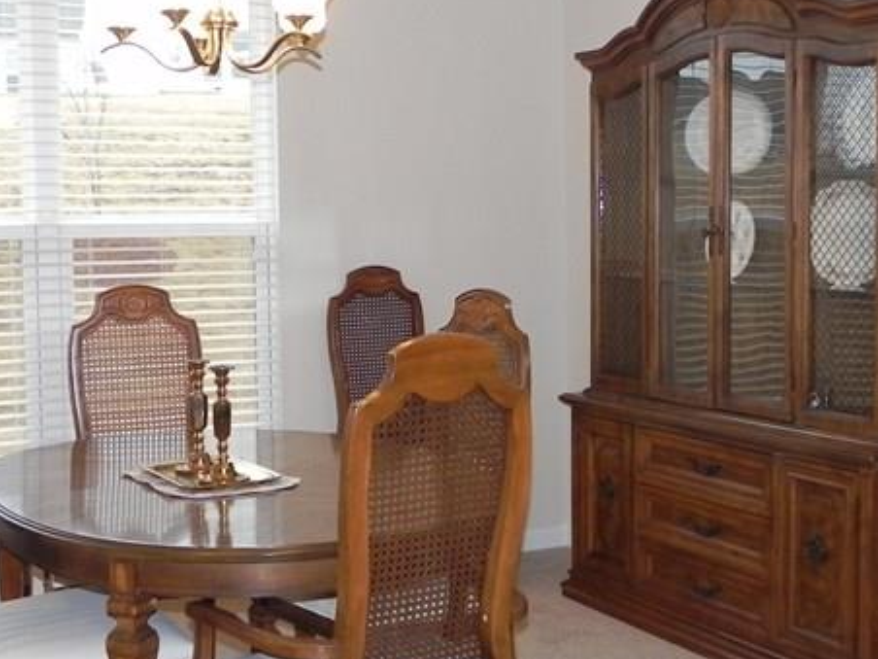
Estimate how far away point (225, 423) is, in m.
3.299
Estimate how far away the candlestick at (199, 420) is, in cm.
339.7
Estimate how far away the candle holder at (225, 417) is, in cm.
332.9
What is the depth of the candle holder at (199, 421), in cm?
339.7
